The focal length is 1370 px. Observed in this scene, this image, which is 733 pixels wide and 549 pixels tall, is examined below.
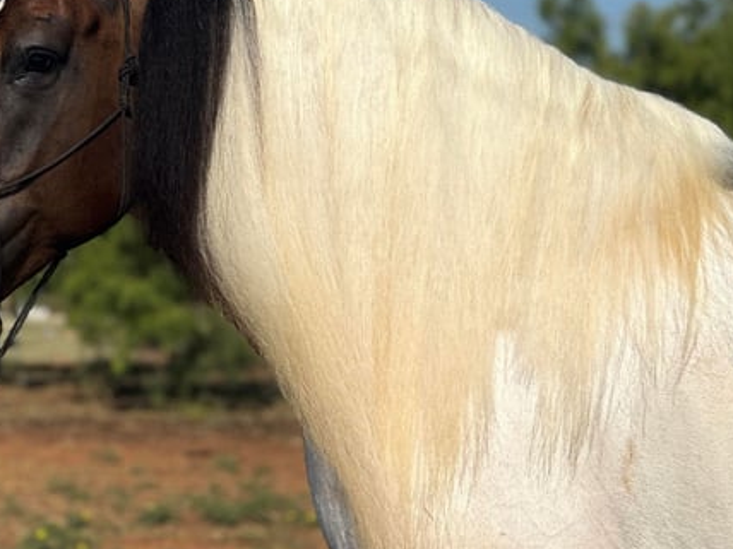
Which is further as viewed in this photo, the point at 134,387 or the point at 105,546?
the point at 134,387

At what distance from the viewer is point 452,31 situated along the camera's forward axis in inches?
92.3

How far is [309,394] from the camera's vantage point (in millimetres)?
2326

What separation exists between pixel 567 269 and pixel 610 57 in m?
13.7

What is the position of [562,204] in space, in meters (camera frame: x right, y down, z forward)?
(0.32, -0.12, 2.27)

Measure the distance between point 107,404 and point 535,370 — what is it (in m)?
13.8

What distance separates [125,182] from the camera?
241 cm

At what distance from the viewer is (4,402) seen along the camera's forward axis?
52.0 ft

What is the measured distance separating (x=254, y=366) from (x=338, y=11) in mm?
14930

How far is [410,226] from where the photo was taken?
227cm

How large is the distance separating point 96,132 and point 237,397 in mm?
13497

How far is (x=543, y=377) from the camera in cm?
220

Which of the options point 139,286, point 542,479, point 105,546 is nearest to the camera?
point 542,479

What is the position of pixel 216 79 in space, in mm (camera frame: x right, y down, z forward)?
(-253, -329, 2302)

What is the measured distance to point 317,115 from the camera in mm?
2288

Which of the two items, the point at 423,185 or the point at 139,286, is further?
the point at 139,286

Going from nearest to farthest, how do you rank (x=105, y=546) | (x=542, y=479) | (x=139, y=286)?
(x=542, y=479)
(x=105, y=546)
(x=139, y=286)

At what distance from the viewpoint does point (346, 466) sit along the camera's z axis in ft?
7.54

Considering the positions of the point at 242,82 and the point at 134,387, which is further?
the point at 134,387

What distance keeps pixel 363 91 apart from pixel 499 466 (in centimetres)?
65

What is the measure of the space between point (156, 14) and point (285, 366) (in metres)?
0.65

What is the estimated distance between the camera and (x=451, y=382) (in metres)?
2.23

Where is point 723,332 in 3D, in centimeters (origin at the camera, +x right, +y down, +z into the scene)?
(56, 9, 219)
